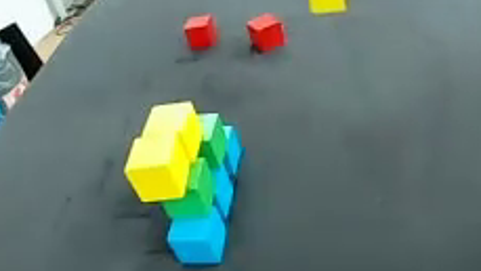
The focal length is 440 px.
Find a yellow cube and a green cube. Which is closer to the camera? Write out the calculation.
Yellow cube: at (160, 167), depth ≈ 26.2 cm
Green cube: at (196, 204), depth ≈ 29.1 cm
Comparison: 26.2 < 29.1
Closer: yellow cube
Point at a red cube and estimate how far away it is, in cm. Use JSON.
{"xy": [202, 32], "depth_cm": 52.4}
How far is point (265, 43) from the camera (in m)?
0.495
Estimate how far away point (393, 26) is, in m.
0.491
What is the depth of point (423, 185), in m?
0.319
